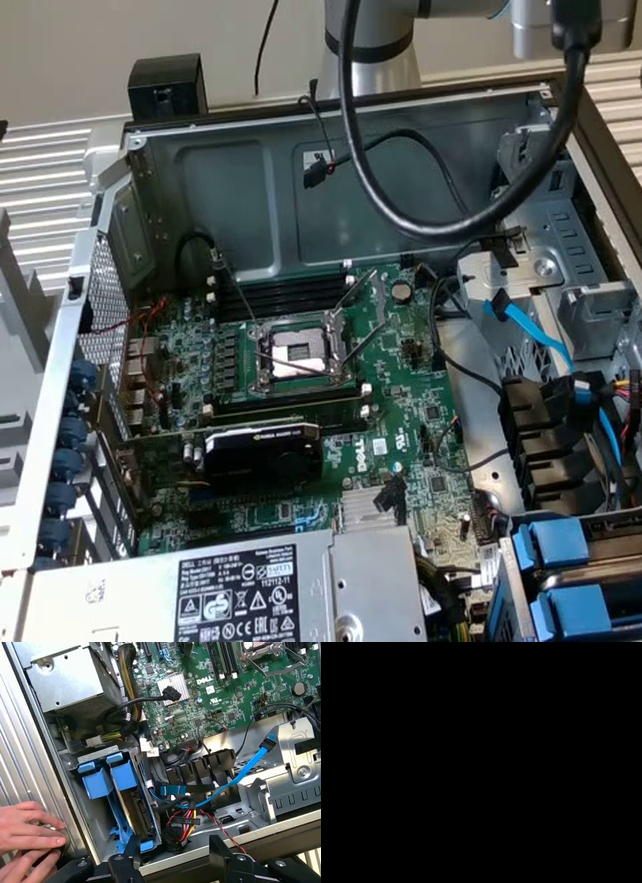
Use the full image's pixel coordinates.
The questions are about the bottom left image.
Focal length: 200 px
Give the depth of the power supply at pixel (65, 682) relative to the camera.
18.7 centimeters
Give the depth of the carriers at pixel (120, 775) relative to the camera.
21.1 centimeters
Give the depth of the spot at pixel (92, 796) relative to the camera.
21.1 centimeters
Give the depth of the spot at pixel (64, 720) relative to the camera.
22.1 centimeters
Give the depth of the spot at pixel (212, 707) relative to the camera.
33.9 centimeters
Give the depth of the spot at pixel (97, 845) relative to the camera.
21.8 centimeters
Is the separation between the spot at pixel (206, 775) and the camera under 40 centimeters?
Yes
